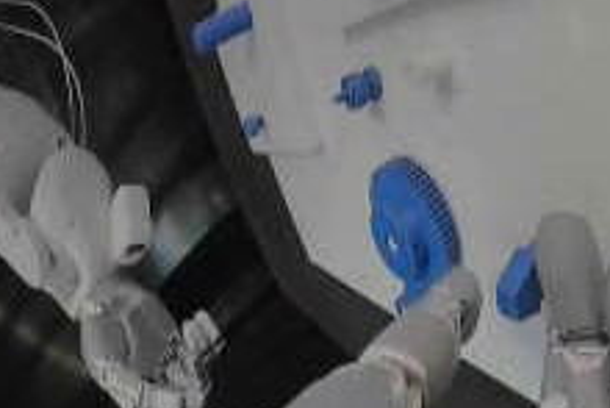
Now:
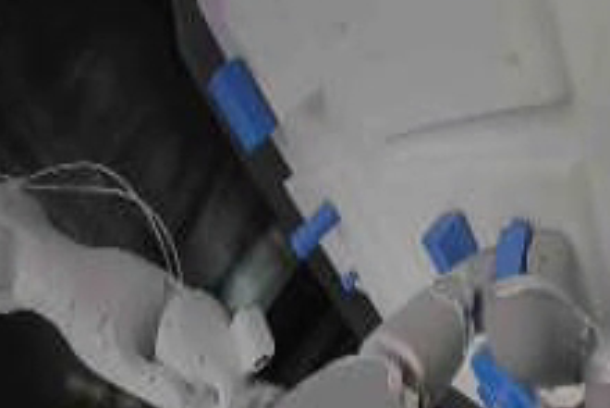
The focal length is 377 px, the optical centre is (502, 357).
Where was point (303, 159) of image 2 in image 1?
out of view
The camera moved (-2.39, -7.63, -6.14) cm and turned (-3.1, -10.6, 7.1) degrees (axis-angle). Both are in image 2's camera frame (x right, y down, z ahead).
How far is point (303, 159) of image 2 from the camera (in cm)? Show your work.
Same point in image 1: out of view, so can't triangulate
Depth: about 25.8 cm
